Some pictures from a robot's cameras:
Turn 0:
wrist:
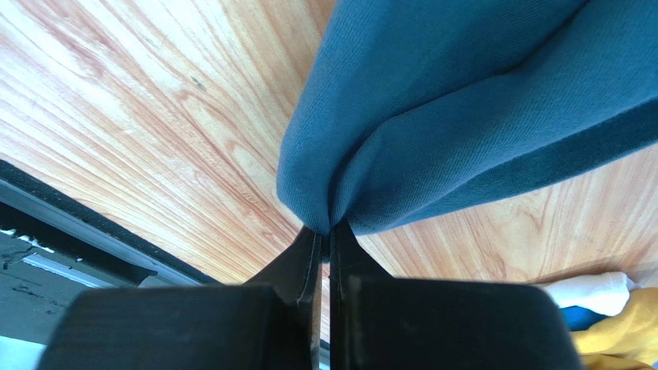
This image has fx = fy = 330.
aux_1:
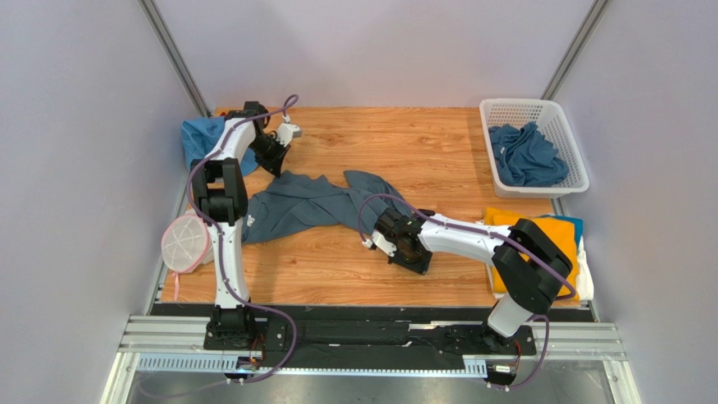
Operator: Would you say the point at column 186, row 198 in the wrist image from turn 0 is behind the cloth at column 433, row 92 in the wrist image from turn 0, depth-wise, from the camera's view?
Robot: Yes
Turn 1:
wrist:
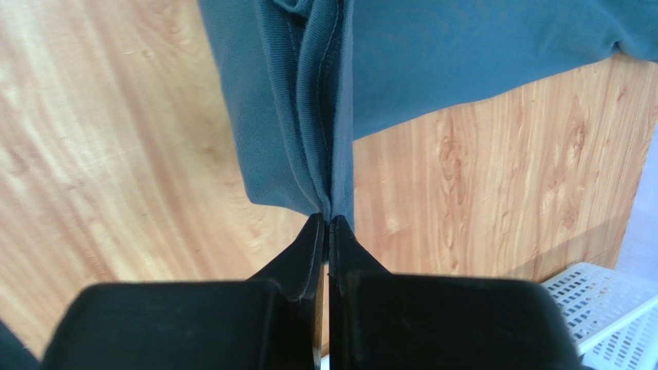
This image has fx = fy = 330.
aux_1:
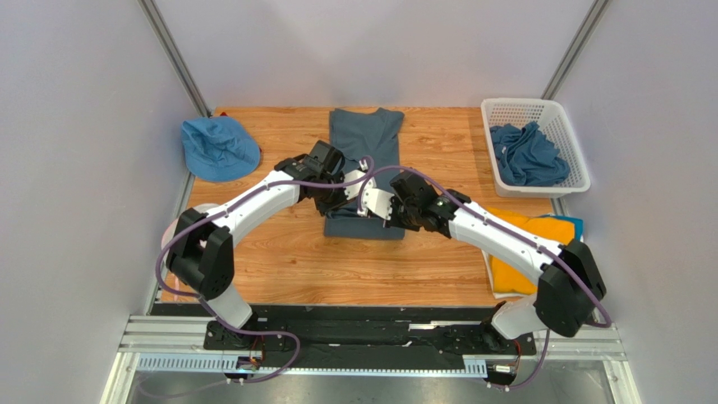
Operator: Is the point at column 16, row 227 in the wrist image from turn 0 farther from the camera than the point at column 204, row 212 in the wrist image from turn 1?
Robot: No
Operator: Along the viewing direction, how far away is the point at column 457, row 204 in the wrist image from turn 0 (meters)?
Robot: 0.150 m
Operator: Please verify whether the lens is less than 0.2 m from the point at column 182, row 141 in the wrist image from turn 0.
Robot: Yes
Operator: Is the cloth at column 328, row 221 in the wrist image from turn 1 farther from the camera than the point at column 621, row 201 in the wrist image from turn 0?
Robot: No
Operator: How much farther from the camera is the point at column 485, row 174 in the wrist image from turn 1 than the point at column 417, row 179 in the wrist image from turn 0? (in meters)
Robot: 0.222 m
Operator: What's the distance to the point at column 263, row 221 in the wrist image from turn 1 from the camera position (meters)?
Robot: 0.264 m
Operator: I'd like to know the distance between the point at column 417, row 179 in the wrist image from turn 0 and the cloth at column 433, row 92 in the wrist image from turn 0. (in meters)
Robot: 0.031 m
